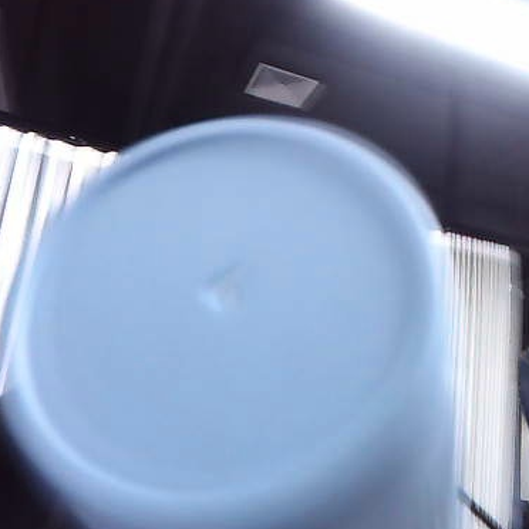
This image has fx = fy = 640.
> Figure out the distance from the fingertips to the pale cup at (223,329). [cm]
5.0
